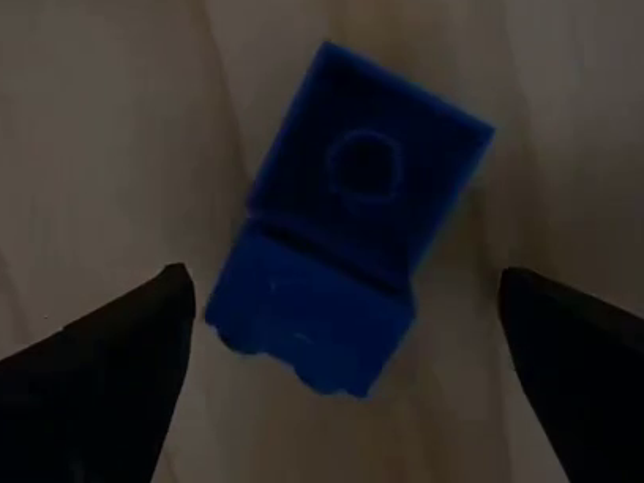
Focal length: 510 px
Along the gripper frame's vertical axis, how far is the small blue block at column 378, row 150 from where the gripper points?
A: down: 0.034 m
B: up: 0.034 m
Answer: B: up: 0.034 m
Estimate the distance from the camera to the small blue block.
A: 0.187 m
B: 0.086 m
C: 0.039 m
Answer: B: 0.086 m
